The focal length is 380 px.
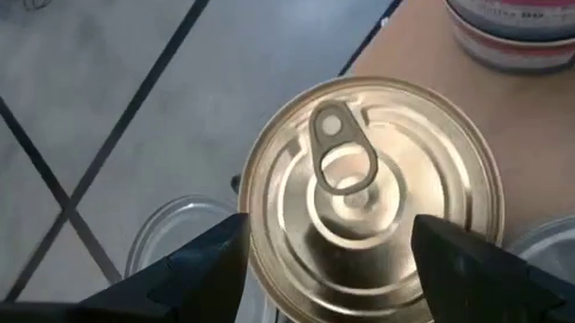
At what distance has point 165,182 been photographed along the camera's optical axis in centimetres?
150.4

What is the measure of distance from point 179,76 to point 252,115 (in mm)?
409

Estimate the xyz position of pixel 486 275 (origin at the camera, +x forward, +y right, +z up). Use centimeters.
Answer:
(7.1, 3.8, -2.2)

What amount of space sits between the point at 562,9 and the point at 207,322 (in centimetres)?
13.4

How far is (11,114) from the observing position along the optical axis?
81.13 inches

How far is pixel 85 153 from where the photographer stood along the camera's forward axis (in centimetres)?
174.8

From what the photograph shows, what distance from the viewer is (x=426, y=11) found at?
8.10 inches

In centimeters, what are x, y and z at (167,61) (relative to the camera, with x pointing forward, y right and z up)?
(160.3, -49.9, 41.6)

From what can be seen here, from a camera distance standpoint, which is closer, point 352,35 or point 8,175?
point 352,35

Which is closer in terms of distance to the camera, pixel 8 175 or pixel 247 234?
pixel 247 234

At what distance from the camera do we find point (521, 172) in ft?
0.567

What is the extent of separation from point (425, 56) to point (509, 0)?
84 millimetres

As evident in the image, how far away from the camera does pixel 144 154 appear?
158.0 centimetres

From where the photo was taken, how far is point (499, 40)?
0.147m

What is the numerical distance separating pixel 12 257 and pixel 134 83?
107.3 cm

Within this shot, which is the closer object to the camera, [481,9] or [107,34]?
[481,9]

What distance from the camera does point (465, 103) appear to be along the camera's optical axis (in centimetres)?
18.8
